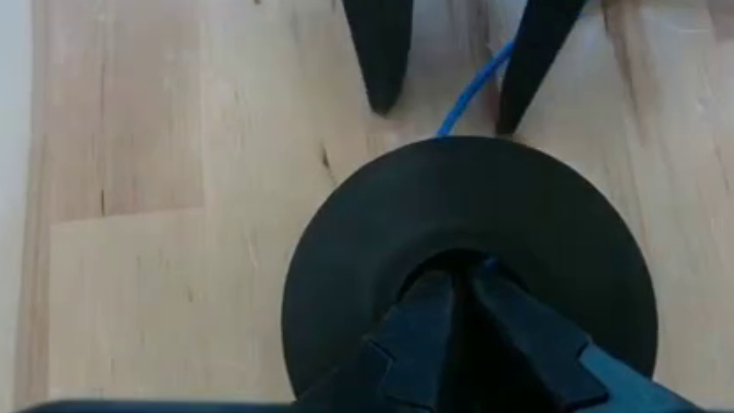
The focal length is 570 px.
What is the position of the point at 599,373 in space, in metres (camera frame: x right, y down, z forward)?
(0.027, 0.019, 0.064)

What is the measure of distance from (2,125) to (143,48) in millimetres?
44

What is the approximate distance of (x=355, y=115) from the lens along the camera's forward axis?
0.141m

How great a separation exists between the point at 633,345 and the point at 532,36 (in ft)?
0.206

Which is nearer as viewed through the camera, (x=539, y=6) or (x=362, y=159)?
(x=539, y=6)

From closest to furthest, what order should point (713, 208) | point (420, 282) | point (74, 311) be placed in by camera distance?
point (420, 282) < point (713, 208) < point (74, 311)

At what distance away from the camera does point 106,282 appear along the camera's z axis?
0.145 m

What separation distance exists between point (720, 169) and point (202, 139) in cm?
12.5

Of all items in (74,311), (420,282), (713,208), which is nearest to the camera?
(420,282)

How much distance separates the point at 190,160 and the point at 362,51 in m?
0.053

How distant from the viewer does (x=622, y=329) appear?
99mm

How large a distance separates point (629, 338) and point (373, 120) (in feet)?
0.249

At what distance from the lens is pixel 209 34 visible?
0.494ft

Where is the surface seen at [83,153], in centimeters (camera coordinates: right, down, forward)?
(-7.4, -1.4, 15.1)

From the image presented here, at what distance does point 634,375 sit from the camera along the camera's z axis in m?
0.064

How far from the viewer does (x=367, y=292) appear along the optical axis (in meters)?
0.104

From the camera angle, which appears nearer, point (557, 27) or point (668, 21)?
point (557, 27)

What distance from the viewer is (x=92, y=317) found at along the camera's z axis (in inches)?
5.70

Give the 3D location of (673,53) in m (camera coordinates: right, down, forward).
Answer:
(0.073, -0.036, 0.131)

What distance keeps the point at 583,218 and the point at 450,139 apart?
30 millimetres

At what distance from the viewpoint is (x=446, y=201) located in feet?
0.347

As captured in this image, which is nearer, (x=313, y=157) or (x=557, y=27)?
(x=557, y=27)

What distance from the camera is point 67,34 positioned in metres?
0.157
